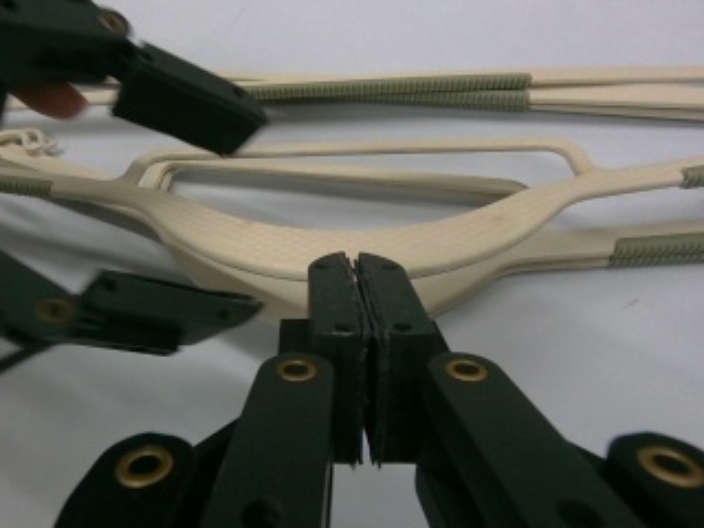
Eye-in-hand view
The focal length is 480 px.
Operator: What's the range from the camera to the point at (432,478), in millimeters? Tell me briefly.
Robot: From the lens, the point at (432,478) is about 72 mm away.
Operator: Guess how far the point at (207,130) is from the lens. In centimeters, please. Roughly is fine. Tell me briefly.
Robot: Along the camera's viewing axis, the point at (207,130) is 14 cm out.
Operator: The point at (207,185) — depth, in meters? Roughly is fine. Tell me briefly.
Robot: The range from the camera to the point at (207,185) is 0.20 m.
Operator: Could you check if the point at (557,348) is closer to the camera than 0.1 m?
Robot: No.
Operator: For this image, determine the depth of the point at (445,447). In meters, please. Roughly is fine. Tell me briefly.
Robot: The z-distance from the camera to the point at (445,447) is 0.06 m.
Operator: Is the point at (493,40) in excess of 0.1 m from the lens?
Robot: Yes.
